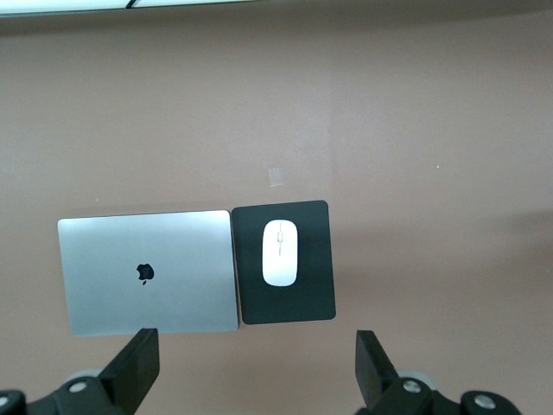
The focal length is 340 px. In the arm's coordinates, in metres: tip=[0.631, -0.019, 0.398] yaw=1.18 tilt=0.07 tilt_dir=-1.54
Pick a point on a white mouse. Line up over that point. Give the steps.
White mouse: at (281, 233)
Going straight down, the gripper lands at: (288, 220)
Error right in the image ≈ -0.013 m
Error up in the image ≈ -0.021 m
Image right, in the arm's axes = (cos(yaw), sin(yaw)) = (cos(1.18), sin(1.18)) = (0.381, 0.925)
Image up, in the arm's axes = (-sin(yaw), cos(yaw)) = (-0.925, 0.381)
Move = error right × image right + error up × image up = -0.013 × (0.381, 0.925) + (-0.021) × (-0.925, 0.381) = (0.014, -0.020) m
New position = tip + move = (0.631, -0.019) + (0.014, -0.020) = (0.645, -0.039) m
Distance to move = √(0.014² + (-0.020)²) = 0.024 m
Lined up before the move (within 0.02 m)? 0.024 ≥ 0.02, so no
